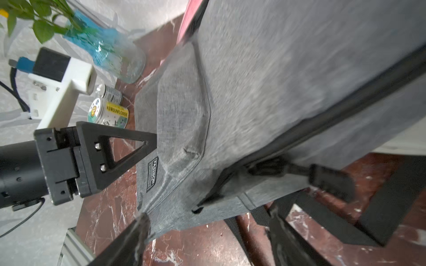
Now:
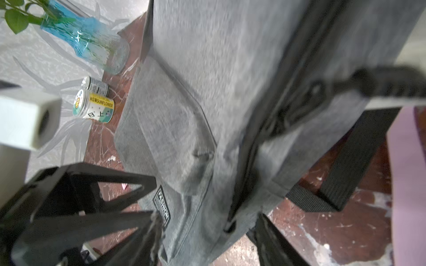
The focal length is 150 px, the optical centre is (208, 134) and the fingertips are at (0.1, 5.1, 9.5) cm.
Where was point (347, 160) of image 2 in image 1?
[390, 194]
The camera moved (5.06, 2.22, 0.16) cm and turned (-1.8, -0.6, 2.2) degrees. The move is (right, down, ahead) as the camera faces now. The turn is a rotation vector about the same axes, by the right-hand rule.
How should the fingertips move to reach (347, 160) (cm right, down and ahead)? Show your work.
In image 1: (390, 194)
Lens distortion: small
Without the rotation = (390, 194) rotated by (1.8, 0.6, -2.2) degrees = (394, 182)
Disparity in x = 394 - 347 = 47 px
Pixels from centre = 394 - 208 = 186 px
Depth = (focal length * move right - pixels from centre * move ahead) / disparity = (150 * 5.06 - 186 * 0.16) / 47 = (759 - 29.76) / 47 = 729.24 / 47 = 15.5 cm
Right of the camera ≈ 14.5 cm
Down from the camera ≈ 2.6 cm
Offset = (right, down, depth) - fingertips = (14.5, 2.6, 15.5) - (0.1, 5.1, 9.5) = (14.4, -2.5, 6.0) cm
Between the fingers? no
